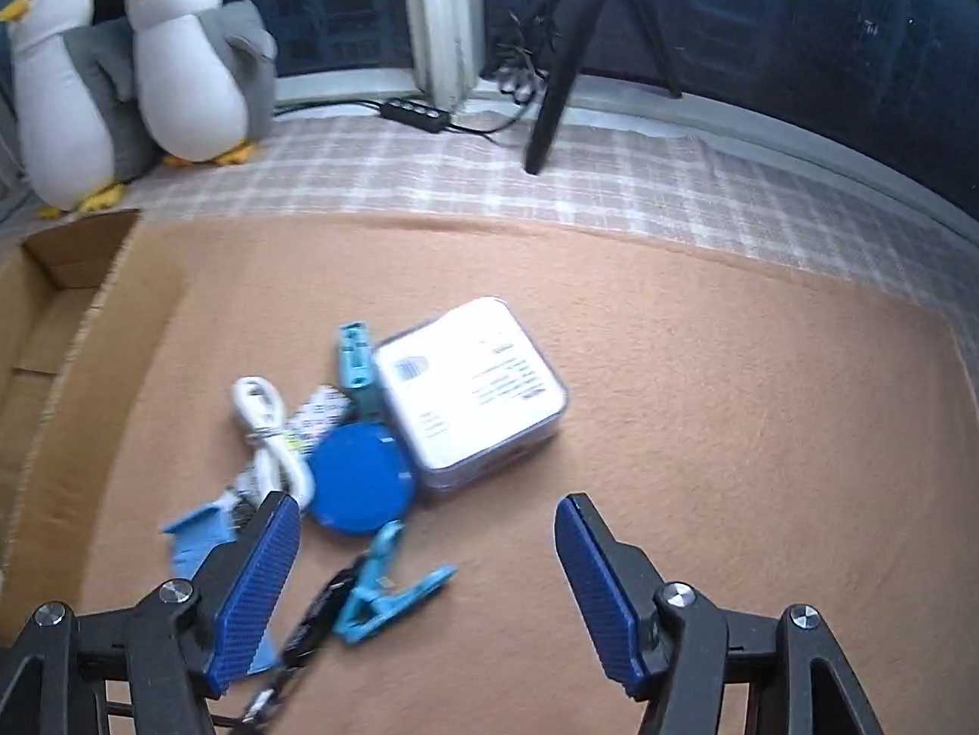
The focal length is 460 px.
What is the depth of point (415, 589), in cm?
16.2
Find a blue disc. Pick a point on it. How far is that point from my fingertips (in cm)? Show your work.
Where the fingertips would meet: at (432, 495), depth ≈ 12.9 cm
Blue disc: at (358, 466), depth ≈ 18.8 cm
Ahead = object depth − fingertip depth = 18.8 − 12.9 = 5.9 cm
Right of the fingertips ≈ -3.0 cm
Down from the fingertips ≈ 0.4 cm
Distance = √(ahead² + right² + down²) = √(5.9² + (-3.0)² + 0.4²) = 6.6 cm
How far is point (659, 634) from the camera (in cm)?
6.4
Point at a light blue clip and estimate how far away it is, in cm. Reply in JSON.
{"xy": [370, 609], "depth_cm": 16.3}
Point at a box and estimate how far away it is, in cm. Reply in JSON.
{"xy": [44, 374], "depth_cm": 24.5}
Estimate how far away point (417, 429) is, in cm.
18.4
